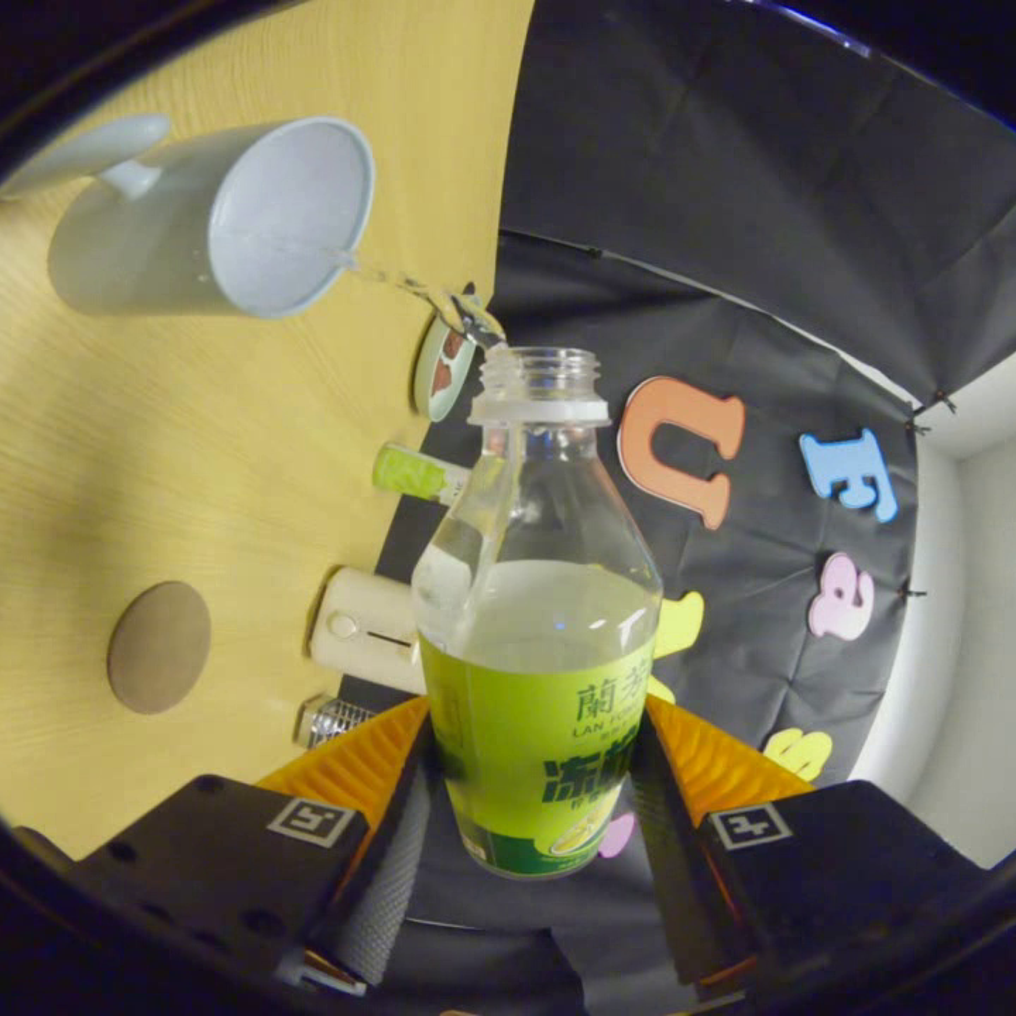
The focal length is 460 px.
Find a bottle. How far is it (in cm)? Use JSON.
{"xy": [538, 621], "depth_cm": 9.2}
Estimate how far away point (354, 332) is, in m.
0.41
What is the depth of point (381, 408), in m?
0.60
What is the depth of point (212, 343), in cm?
20.9
